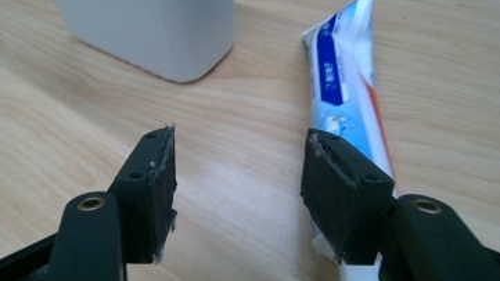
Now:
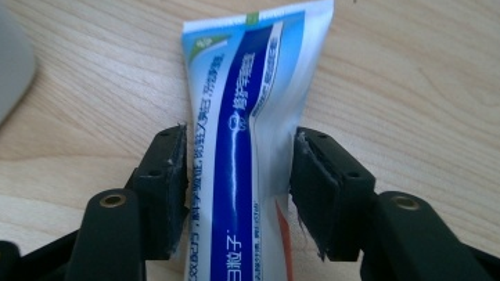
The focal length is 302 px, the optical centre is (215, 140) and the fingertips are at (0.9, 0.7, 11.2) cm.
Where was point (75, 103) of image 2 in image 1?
[251, 58]
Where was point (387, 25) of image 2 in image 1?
[428, 27]
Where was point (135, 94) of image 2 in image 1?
[282, 55]
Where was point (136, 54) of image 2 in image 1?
[279, 41]
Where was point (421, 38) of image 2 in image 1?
[454, 31]
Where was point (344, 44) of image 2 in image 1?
[399, 35]
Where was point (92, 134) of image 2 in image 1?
[260, 69]
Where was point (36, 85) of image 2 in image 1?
[231, 51]
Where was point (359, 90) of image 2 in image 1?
[413, 54]
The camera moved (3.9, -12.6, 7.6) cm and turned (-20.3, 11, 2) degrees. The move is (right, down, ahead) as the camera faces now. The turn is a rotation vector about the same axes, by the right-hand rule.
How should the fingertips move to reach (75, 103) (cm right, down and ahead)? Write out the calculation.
Same point in image 1: (251, 58)
Lens distortion: small
With the camera's turn undone = (251, 58) rotated by (20.3, -11, -2) degrees = (188, -75)
Disparity in y = -75 - 103 = -178 px
Pixels from centre = -75 - 140 = -215 px
Depth = (focal length · move down - pixels from centre · move ahead) / disparity = (302 · (-12.6) - (-215) · 7.6) / (-178) = (-3805.2 - (-1634)) / (-178) = -2171.2 / (-178) = 12.2 cm
Right of the camera = (x - centre x) · depth / focal length = (75 - 215) · 12.2 / 302 = -5.7 cm
Down from the camera = (y - centre y) · depth / focal length = (103 - 140) · 12.2 / 302 = -1.5 cm
Offset = (right, down, depth) - fingertips = (-5.7, -1.5, 12.2) - (0.9, 0.7, 11.2) = (-6.6, -2.2, 1.0) cm
If I closed now, would that point be between the fingertips? no
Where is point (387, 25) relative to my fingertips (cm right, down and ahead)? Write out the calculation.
Same point in image 1: (428, 27)
Lens distortion: small
With the camera's turn undone = (428, 27) rotated by (20.3, -11, -2) degrees = (379, -104)
Disparity in y = -104 - 25 = -129 px
Pixels from centre = -104 - 140 = -244 px
Depth = (focal length · move down - pixels from centre · move ahead) / disparity = (302 · (-12.6) - (-244) · 7.6) / (-129) = (-3805.2 - (-1854.4)) / (-129) = -1950.8 / (-129) = 15.1 cm
Right of the camera = (x - centre x) · depth / focal length = (387 - 215) · 15.1 / 302 = 8.6 cm
Down from the camera = (y - centre y) · depth / focal length = (25 - 140) · 15.1 / 302 = -5.8 cm
Offset = (right, down, depth) - fingertips = (8.6, -5.8, 15.1) - (0.9, 0.7, 11.2) = (7.7, -6.5, 3.9) cm
If I closed now, would that point be between the fingertips? no
